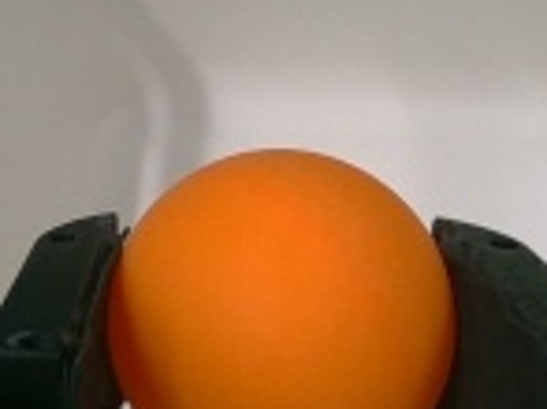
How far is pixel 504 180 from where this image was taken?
311 mm

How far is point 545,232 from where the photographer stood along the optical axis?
0.30 m

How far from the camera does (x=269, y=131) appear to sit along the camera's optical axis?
0.31 meters

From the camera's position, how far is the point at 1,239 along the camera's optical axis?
8.65 inches

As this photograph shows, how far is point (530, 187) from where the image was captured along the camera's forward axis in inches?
12.22

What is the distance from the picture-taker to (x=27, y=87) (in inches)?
9.31

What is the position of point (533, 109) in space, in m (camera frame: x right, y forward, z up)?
(0.098, 0.319, 0.036)

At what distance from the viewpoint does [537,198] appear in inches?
12.15

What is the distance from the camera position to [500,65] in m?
0.31

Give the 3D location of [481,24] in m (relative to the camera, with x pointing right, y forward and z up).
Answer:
(0.071, 0.289, 0.062)

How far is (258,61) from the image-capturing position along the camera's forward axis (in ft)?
1.00
